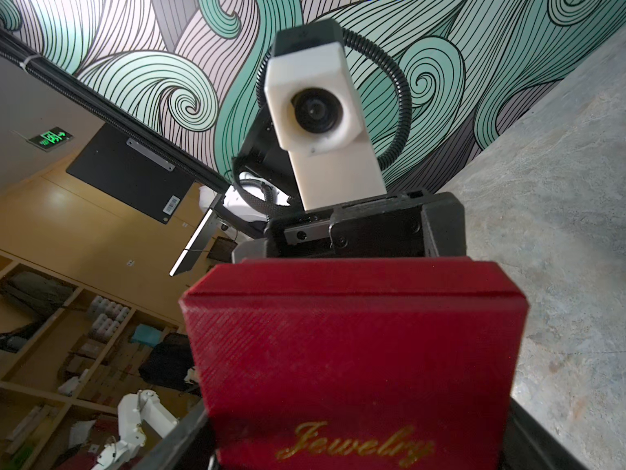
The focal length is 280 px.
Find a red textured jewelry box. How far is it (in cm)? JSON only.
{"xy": [355, 359], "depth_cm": 6.2}
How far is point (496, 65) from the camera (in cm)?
56.5
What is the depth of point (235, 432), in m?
0.067
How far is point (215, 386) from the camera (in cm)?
6.4
